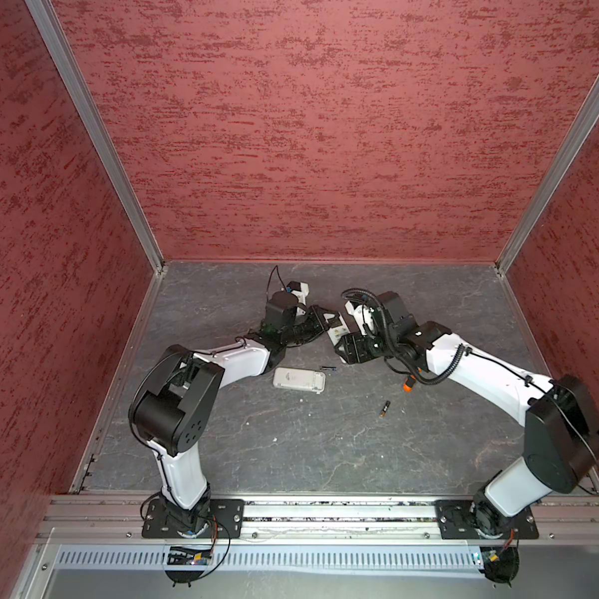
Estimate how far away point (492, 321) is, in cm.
109.3
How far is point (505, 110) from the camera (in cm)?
88.2
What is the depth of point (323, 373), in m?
0.963
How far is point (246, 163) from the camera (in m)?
0.983
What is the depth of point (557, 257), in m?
1.012
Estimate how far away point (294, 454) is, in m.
0.839
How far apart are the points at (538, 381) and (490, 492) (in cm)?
28.0
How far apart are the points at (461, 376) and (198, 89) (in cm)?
83.6
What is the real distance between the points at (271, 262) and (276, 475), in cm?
69.9
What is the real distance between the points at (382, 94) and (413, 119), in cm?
10.2
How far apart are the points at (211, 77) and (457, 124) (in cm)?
60.2
